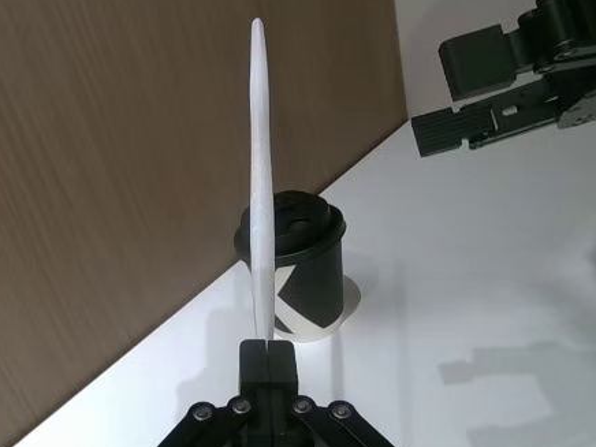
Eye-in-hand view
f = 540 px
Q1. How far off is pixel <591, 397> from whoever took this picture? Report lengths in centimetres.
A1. about 36.3 cm

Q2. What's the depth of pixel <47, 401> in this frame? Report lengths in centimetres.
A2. about 43.0 cm

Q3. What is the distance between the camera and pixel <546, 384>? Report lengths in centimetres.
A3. about 37.8 cm

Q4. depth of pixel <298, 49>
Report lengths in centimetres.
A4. about 63.1 cm

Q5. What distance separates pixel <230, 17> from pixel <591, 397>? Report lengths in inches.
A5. about 17.5 in

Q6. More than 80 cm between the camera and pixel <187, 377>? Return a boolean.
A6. false

